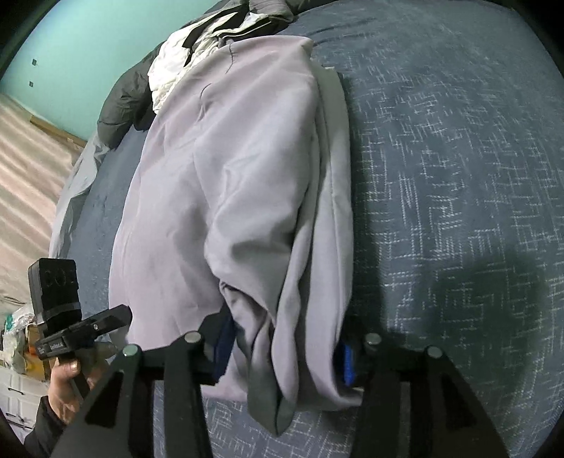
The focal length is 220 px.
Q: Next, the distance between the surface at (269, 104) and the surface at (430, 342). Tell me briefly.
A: Taking depth into account, the surface at (269, 104) and the surface at (430, 342) are 16.9 centimeters apart.
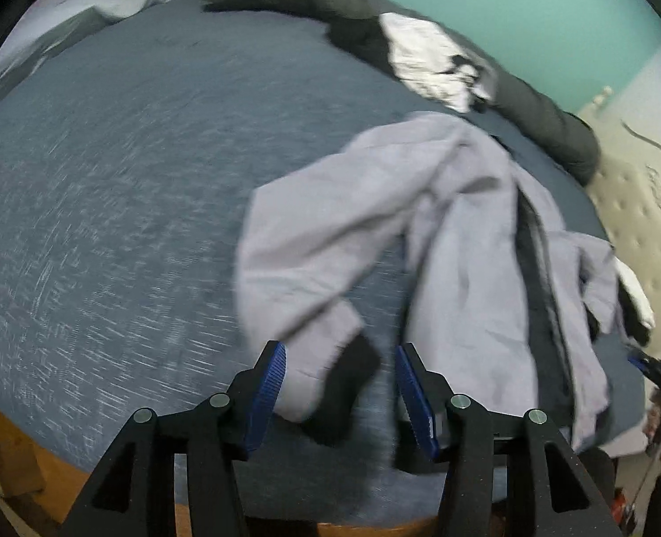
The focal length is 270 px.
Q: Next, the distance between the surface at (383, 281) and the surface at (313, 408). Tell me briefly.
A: Taking depth into account, the surface at (383, 281) and the surface at (313, 408) are 13.6 centimeters apart.
